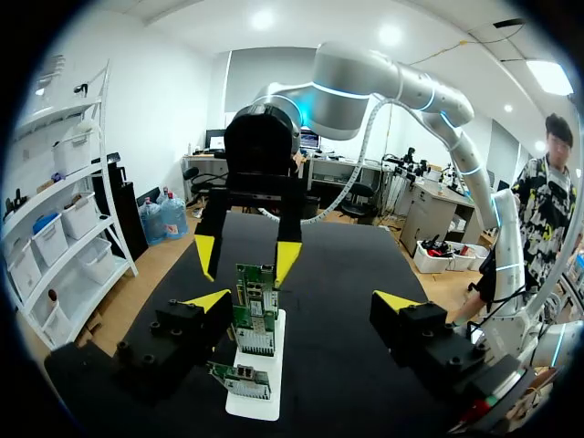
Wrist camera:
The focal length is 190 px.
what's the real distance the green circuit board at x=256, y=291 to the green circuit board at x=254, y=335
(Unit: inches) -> 3.2
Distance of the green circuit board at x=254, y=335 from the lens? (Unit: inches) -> 8.6
